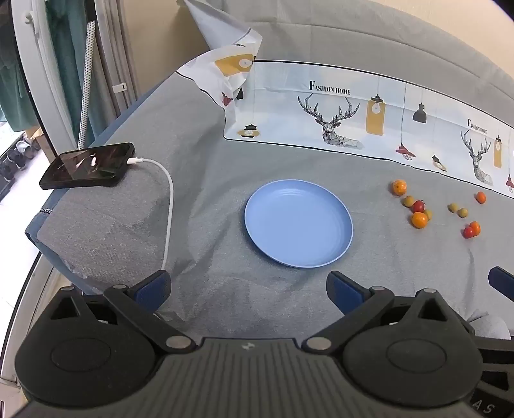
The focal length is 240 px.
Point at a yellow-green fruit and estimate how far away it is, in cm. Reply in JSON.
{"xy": [409, 201], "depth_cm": 46.5}
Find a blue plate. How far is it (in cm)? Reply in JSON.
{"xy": [297, 222], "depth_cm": 43.7}
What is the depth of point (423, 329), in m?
0.06
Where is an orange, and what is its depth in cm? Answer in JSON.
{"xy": [420, 219], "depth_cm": 42.4}
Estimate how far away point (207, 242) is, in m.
0.40
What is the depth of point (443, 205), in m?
0.48
